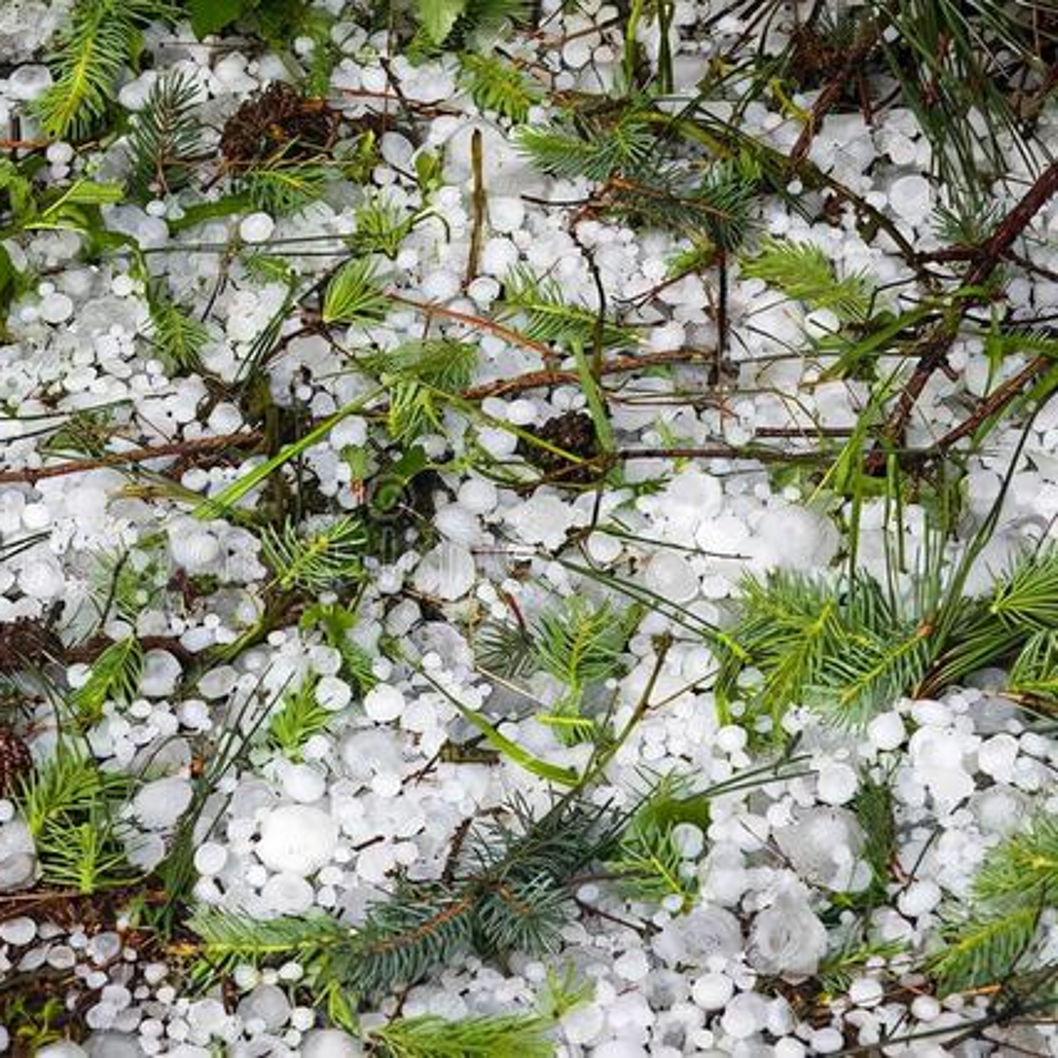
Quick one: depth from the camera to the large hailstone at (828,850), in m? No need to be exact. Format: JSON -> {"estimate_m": 1.16}
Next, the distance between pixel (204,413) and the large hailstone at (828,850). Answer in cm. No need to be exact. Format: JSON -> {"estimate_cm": 35}
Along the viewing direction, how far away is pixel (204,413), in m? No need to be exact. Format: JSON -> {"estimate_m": 1.30}
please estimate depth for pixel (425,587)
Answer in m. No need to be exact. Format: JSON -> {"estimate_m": 1.25}
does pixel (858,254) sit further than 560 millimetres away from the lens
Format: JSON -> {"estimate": true}
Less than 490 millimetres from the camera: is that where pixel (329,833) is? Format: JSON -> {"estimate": false}
